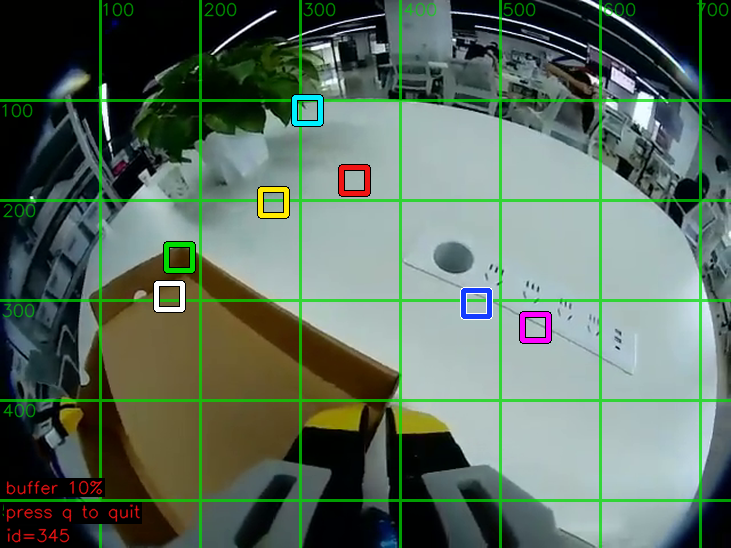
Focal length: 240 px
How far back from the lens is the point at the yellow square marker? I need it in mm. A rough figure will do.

323 mm.

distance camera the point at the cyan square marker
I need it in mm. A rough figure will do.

656 mm.

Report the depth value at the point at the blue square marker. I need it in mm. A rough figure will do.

205 mm.

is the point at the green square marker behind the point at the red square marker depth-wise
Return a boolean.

False

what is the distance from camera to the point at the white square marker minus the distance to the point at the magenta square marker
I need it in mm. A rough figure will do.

34 mm.

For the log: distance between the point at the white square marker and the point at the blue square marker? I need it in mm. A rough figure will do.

349 mm.

